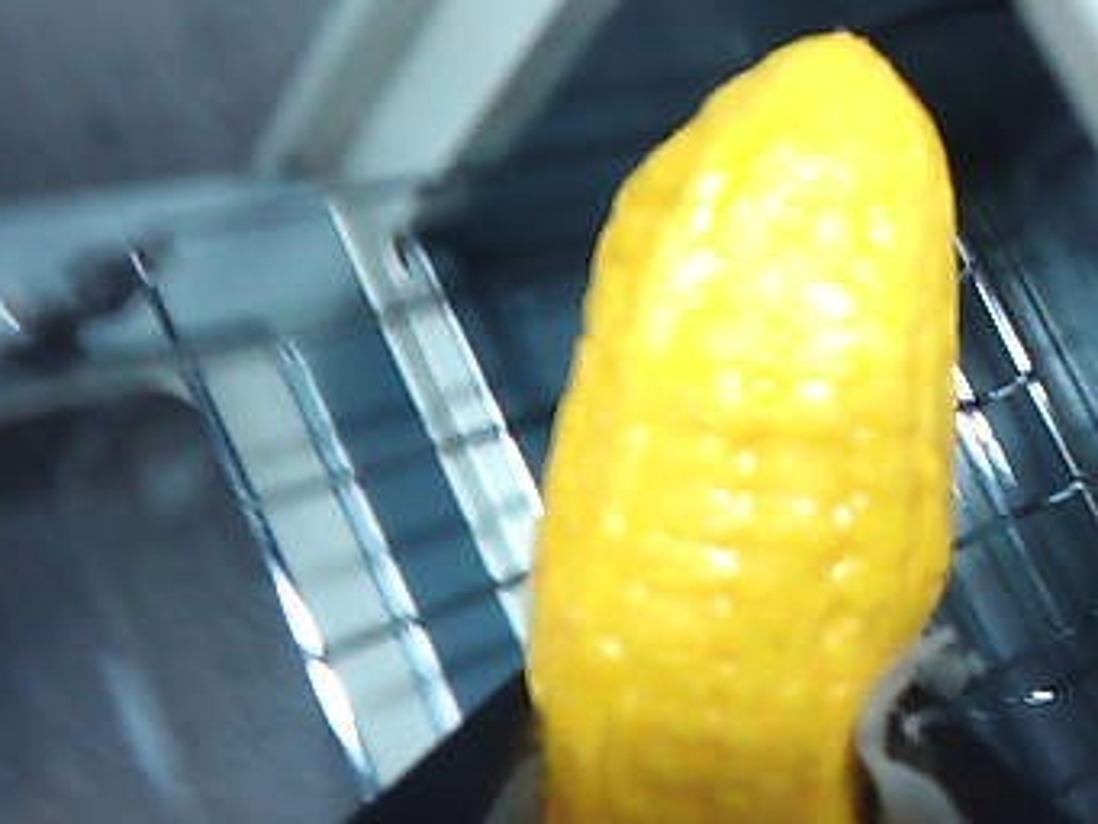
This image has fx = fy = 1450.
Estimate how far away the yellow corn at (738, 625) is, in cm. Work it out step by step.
True size ≈ 3.0 cm
Endpoints: (536, 608), (908, 640)
Apparent size = √((908 − 536)² + (640 − 608)²) = 373 px
Distance = focal length × true size / apparent size = 1450 × 3.0 / 373 = 11.7 cm
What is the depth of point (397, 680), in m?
0.275
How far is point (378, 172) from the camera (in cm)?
26.4
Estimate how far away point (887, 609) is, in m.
0.113
